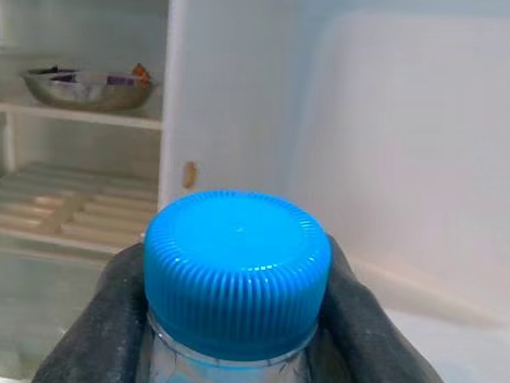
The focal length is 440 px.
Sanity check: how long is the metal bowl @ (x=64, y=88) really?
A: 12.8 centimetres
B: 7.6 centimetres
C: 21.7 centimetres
A
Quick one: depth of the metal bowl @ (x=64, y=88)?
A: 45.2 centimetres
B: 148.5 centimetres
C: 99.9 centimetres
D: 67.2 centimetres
A
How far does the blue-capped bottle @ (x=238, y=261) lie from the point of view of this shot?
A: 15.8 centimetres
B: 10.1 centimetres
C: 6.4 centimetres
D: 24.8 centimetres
C
